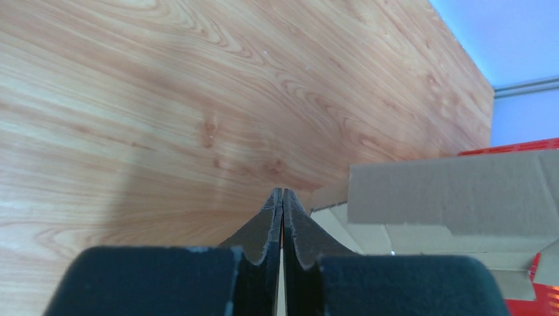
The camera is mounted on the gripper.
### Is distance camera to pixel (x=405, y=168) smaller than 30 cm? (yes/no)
Yes

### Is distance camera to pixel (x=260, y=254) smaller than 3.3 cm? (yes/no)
No

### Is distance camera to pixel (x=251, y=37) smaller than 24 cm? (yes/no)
No

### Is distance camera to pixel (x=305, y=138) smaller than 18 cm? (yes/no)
No

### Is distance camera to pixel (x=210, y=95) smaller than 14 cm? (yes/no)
No

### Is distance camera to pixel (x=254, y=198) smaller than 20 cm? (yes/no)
No

